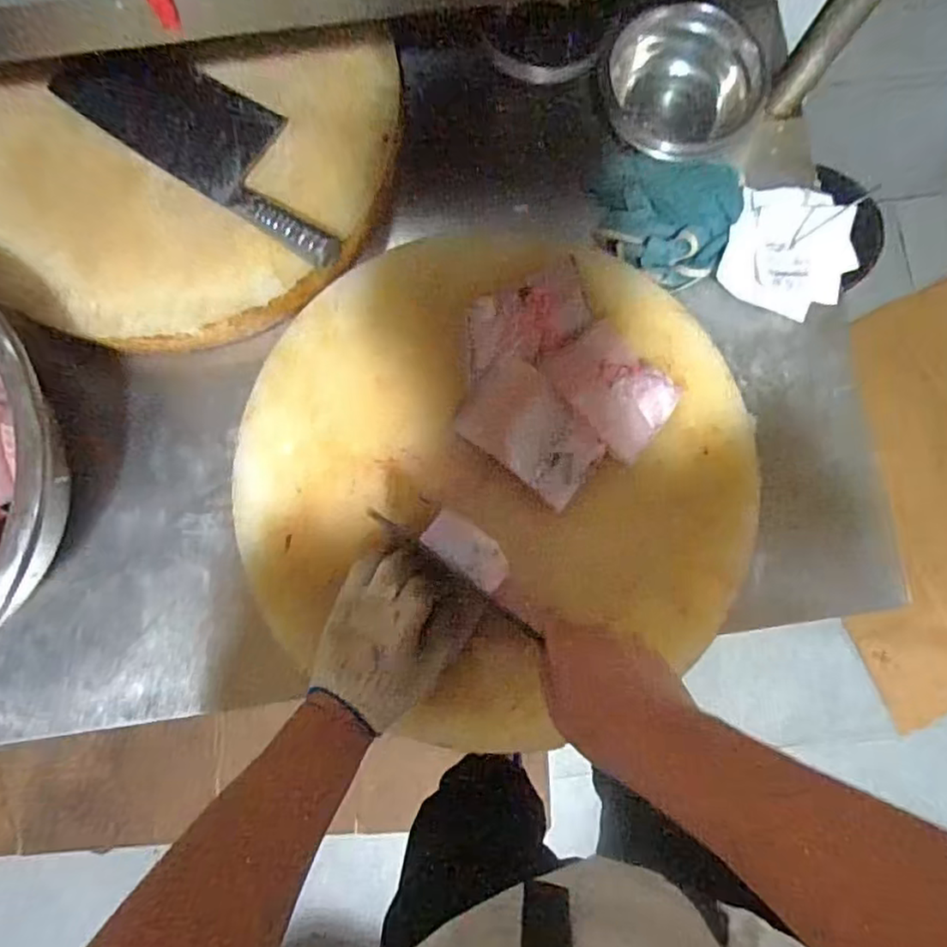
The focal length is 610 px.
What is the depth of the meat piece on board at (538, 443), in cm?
54.9
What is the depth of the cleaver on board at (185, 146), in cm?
55.4
